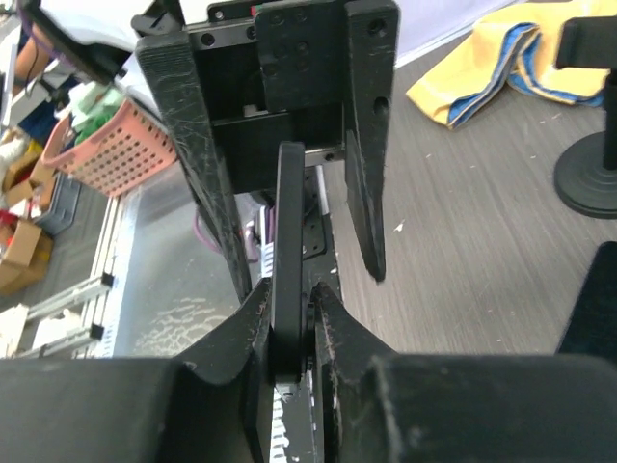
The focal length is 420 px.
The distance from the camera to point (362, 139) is 19 cm.
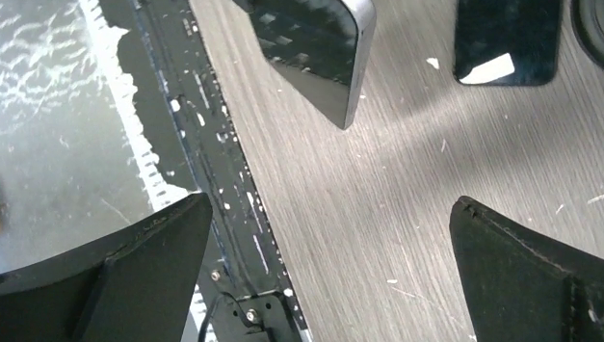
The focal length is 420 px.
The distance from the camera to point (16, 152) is 54 cm.
